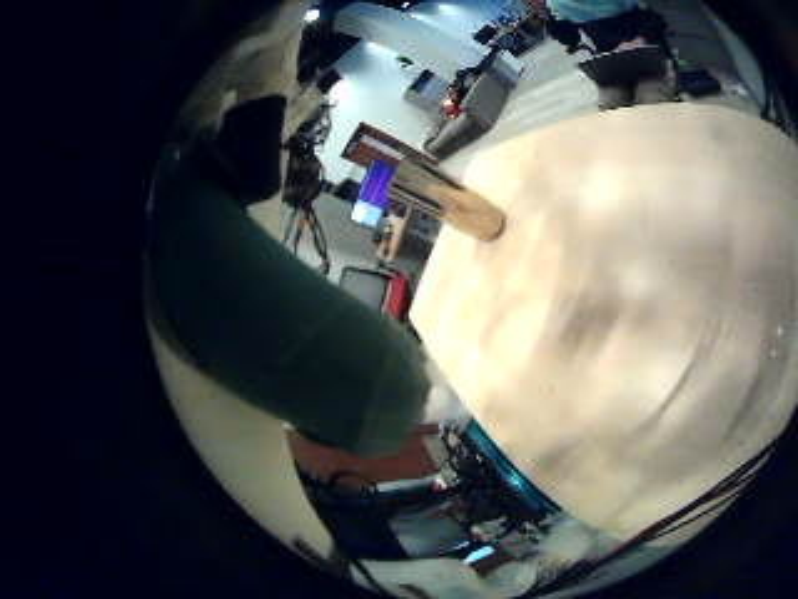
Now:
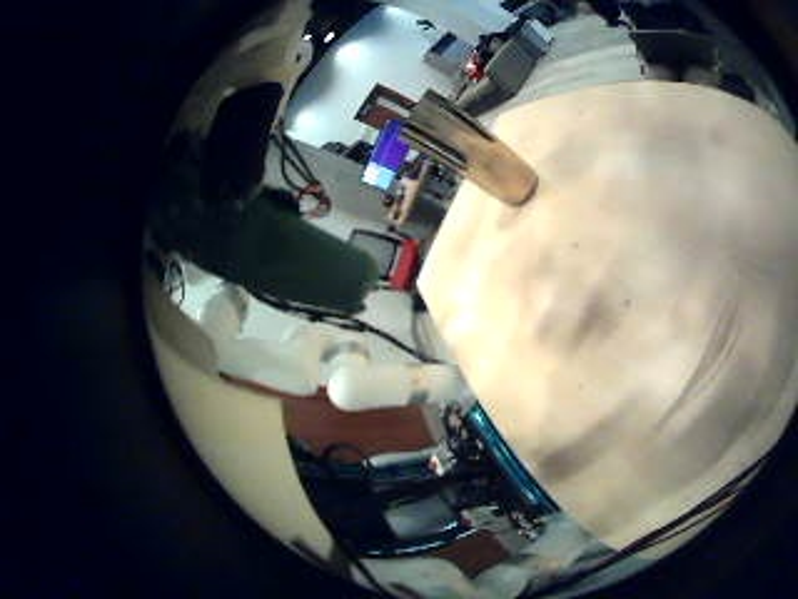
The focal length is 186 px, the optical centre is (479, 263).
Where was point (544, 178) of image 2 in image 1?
[513, 214]
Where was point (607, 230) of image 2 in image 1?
[565, 256]
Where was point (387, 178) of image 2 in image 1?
[375, 215]
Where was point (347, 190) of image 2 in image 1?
[337, 229]
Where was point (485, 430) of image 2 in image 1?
[483, 445]
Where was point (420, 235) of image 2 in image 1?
[409, 269]
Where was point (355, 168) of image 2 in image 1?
[344, 207]
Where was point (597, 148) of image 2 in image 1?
[554, 183]
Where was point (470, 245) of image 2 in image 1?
[454, 279]
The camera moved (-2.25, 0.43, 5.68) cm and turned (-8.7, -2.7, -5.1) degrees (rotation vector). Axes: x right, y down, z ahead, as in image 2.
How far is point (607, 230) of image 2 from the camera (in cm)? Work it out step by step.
Same point in image 1: (565, 256)
Lens distortion: too large to triangulate
Depth by eye: about 24.5 cm
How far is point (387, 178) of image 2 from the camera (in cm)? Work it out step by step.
Same point in image 1: (375, 215)
Lens distortion: too large to triangulate
Depth by eye: about 172.8 cm
